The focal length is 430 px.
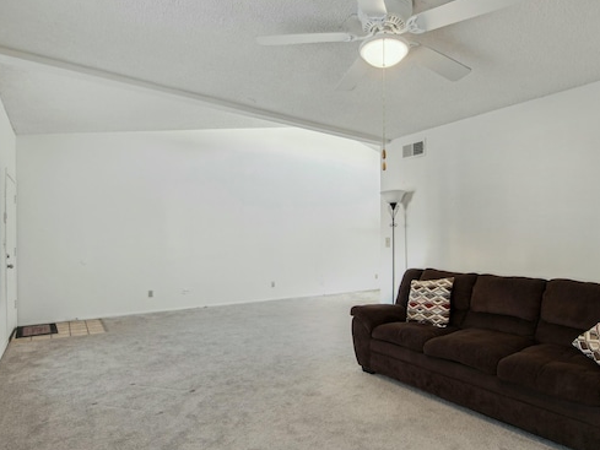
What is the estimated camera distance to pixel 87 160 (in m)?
6.42

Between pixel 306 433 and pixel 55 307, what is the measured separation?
16.2ft

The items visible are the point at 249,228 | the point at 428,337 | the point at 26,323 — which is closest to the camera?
the point at 428,337

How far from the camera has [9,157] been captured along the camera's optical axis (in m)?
5.25

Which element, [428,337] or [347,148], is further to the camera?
[347,148]

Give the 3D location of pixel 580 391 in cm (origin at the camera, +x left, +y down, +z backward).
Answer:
(-153, 91, -227)

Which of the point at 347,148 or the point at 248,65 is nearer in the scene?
the point at 248,65

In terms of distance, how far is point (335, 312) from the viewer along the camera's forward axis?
667cm

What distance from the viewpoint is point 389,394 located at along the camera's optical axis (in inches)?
128

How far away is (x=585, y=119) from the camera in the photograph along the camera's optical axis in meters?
3.26

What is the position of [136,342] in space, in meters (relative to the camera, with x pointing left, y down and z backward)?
(1.83, 1.33, -4.98)

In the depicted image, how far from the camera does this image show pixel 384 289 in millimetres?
5252

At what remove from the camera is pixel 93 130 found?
627 centimetres

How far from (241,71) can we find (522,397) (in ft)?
9.46

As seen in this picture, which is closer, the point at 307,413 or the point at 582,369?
the point at 582,369

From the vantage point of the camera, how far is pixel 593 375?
231 centimetres

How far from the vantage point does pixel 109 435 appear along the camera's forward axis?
273 centimetres

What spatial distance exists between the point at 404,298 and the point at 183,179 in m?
4.38

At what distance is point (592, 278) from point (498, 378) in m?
1.24

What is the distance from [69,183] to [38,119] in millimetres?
1161

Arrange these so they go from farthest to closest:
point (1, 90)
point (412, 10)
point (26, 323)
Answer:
point (26, 323)
point (1, 90)
point (412, 10)

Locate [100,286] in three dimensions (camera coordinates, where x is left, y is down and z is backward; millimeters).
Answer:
(2911, 896, -6471)

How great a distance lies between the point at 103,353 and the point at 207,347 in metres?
1.04
